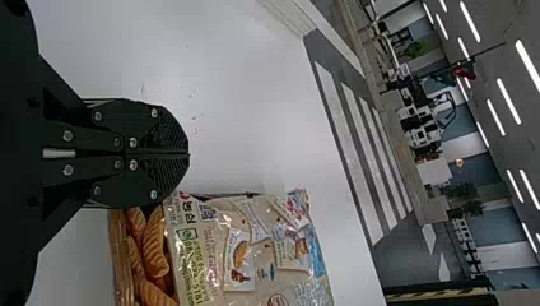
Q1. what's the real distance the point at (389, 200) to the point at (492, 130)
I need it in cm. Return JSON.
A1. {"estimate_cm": 873.5}

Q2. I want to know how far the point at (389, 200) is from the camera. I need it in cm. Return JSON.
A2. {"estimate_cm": 416.7}

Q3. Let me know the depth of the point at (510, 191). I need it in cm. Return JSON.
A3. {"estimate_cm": 1148.6}

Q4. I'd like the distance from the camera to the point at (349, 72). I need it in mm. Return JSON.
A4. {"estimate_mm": 5028}

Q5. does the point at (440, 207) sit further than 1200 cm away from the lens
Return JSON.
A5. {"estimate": false}

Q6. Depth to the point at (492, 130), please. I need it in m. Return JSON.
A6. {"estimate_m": 10.062}

